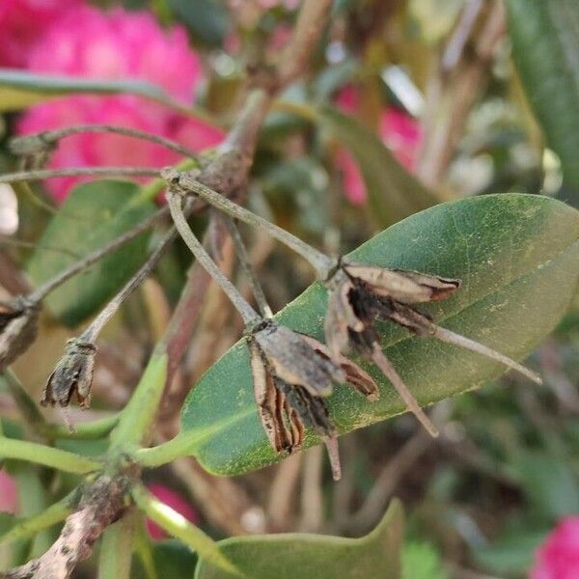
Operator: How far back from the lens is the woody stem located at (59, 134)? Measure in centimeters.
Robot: 24.0 cm from the camera.
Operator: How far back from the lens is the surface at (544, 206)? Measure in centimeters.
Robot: 20.6 cm from the camera.
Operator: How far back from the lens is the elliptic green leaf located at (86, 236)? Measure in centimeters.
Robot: 28.1 cm from the camera.
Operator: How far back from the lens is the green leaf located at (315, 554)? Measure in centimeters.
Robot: 21.7 cm from the camera.
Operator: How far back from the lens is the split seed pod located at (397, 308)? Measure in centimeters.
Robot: 19.4 cm from the camera.
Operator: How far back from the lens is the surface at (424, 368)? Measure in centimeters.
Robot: 21.1 cm from the camera.
